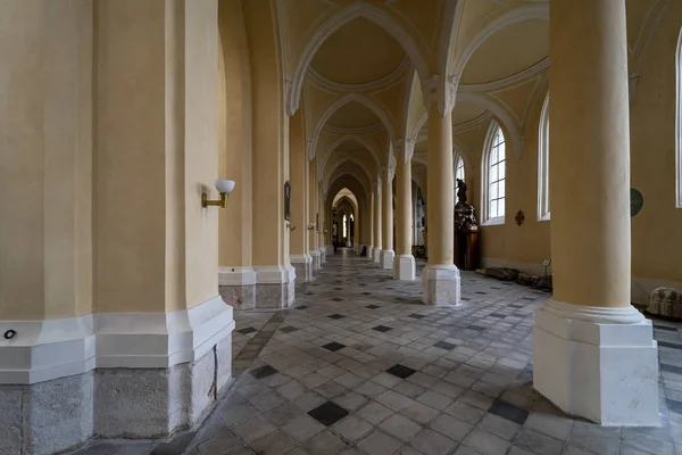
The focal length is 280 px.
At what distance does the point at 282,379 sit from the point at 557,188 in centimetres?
286

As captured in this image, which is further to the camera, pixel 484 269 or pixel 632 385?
pixel 484 269

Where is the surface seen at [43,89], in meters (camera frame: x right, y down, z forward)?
(-1.80, -0.83, 1.71)

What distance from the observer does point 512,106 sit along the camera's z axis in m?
9.20

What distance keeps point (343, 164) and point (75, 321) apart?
19460 mm

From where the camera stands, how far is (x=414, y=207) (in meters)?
21.2

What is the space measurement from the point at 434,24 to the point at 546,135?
5490 millimetres

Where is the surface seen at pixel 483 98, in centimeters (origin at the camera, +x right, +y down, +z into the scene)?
(465, -420, 921)

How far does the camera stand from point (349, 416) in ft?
6.59

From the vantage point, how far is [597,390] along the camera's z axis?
1.92m

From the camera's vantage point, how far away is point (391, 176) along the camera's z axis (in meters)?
13.1

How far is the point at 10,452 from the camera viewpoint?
1582 millimetres

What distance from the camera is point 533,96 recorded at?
8727mm

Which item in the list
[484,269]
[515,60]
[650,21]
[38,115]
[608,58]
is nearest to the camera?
[38,115]

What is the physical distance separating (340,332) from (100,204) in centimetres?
304

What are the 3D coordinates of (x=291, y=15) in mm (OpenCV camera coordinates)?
(-1027, -4404, 5871)

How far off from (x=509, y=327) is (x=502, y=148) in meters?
9.06

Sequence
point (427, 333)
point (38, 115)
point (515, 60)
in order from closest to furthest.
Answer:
point (38, 115)
point (427, 333)
point (515, 60)

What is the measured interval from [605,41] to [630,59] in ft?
18.2

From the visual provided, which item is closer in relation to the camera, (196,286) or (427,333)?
(196,286)

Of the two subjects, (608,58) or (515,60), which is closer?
(608,58)

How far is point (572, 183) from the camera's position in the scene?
215 cm

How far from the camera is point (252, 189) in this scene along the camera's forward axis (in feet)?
17.3
